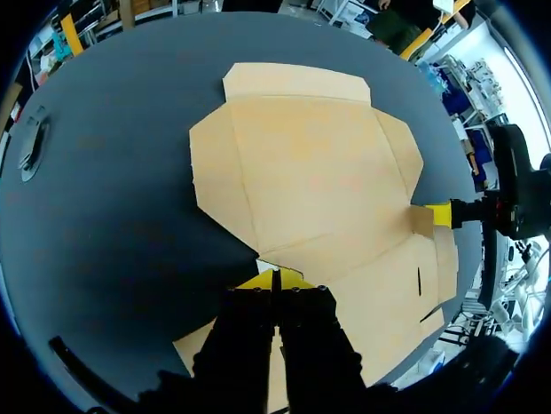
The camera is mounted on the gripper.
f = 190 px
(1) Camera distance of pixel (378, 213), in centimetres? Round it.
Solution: 17 centimetres from the camera.
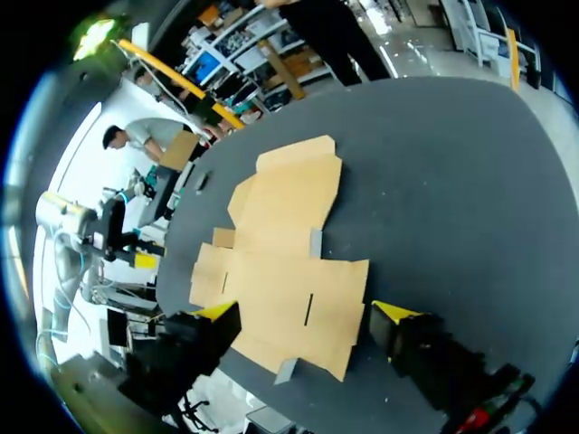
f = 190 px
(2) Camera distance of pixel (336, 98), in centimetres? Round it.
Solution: 37 centimetres from the camera.
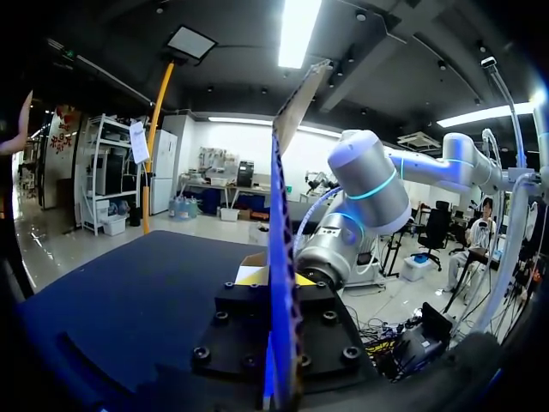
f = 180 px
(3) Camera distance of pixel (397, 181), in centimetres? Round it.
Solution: 25 centimetres from the camera.
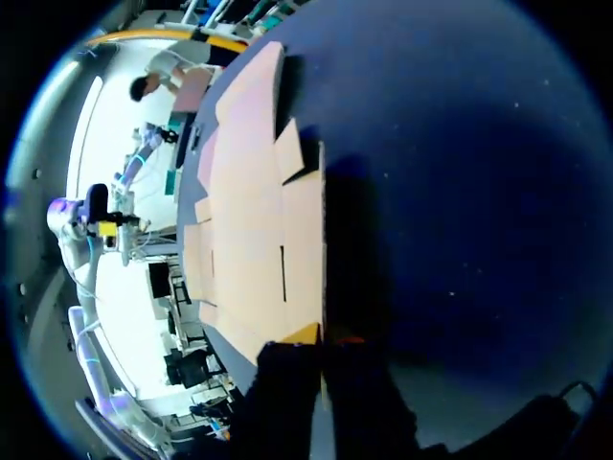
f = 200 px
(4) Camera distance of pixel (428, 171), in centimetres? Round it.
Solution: 8 centimetres from the camera.
